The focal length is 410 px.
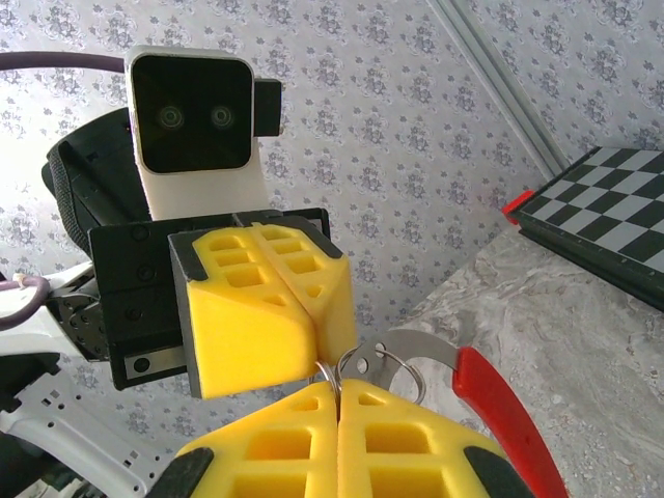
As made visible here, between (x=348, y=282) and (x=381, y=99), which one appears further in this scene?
(x=381, y=99)

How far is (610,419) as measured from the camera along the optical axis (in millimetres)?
345

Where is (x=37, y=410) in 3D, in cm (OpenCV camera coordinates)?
(-30.1, 16.4, 40.8)

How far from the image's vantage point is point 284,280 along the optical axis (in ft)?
0.38

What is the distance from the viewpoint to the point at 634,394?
0.35 m

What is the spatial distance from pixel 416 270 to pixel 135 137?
69.3cm

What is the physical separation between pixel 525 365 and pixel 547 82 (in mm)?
483

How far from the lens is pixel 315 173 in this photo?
740mm

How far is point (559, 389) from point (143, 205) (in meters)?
0.41

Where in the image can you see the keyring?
(496, 405)

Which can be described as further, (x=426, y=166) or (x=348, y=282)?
(x=426, y=166)

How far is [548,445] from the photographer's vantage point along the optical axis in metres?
0.37

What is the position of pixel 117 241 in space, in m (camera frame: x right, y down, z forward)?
(-0.078, -0.003, 0.145)

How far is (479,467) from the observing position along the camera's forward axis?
0.06m

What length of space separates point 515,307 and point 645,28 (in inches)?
14.60

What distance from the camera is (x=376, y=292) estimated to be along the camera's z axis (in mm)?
790

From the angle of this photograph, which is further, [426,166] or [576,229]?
[426,166]

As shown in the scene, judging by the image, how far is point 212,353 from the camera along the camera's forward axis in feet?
0.35
